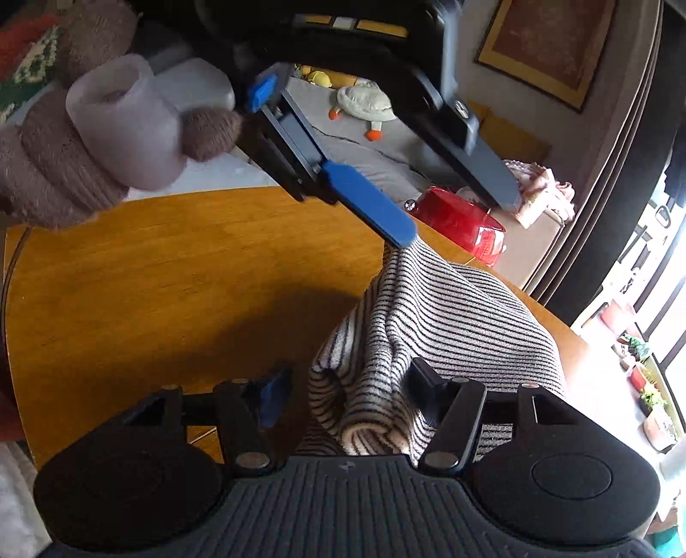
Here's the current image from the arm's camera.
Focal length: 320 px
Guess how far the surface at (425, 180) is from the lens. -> 1384 millimeters
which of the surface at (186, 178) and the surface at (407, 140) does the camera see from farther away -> the surface at (407, 140)
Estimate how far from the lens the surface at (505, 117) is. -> 1423 millimeters
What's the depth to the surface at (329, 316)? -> 249 millimeters
